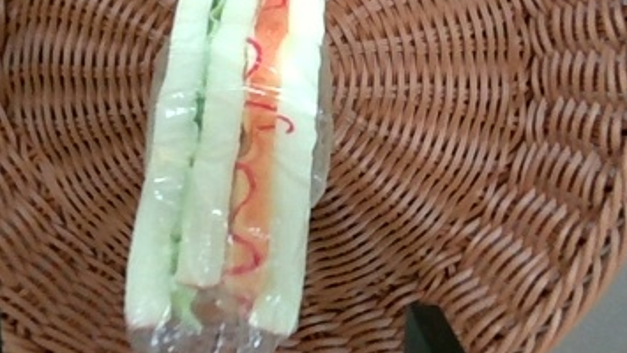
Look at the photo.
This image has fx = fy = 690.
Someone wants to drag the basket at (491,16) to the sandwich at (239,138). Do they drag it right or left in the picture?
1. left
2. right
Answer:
1
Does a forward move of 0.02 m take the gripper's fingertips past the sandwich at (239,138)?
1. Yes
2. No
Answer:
2
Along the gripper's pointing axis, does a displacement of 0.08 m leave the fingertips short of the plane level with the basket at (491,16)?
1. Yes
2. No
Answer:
1
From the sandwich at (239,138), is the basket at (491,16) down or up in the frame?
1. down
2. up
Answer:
2
